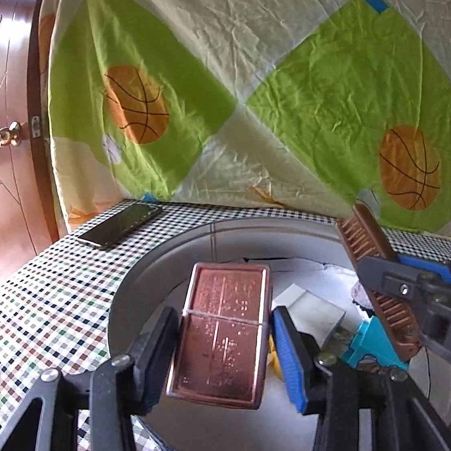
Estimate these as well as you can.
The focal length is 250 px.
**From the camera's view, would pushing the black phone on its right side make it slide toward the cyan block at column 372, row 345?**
no

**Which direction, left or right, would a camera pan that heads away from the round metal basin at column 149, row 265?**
right

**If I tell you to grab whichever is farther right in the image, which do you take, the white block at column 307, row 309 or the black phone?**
the white block

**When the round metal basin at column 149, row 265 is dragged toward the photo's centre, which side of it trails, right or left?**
left

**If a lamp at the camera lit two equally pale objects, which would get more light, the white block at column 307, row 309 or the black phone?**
the white block

